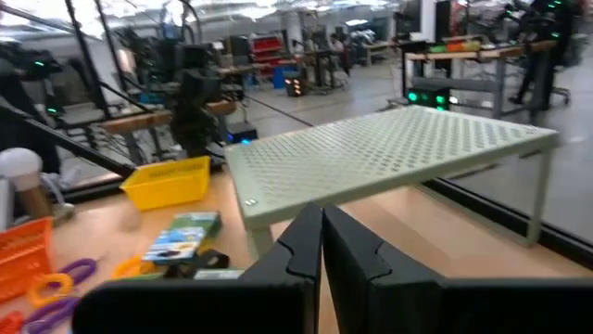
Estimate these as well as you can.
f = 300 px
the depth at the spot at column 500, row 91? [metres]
2.94 metres
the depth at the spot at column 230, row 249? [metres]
0.42 metres
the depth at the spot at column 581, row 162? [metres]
2.29 metres
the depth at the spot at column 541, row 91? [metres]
3.27 metres
